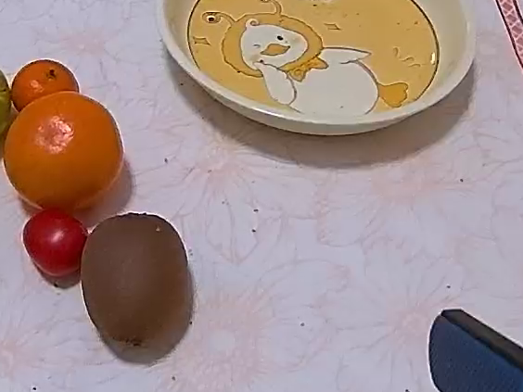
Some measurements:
At a 3 centimetres opening, is the kiwi narrow enough for the gripper fingers? Return a boolean. false
vertically in the picture, does the bowl at pixel (318, 122) go down or up to reach the pink cloth at pixel (333, 250)? down
To reach the bowl at pixel (318, 122), which way would the kiwi need to slide across the image, right or left? right
Which side is the kiwi on compared to the pink cloth at pixel (333, 250) in the image, right or left? left
In the frame, which way do you look from the bowl at pixel (318, 122) to find the kiwi: down or up? down
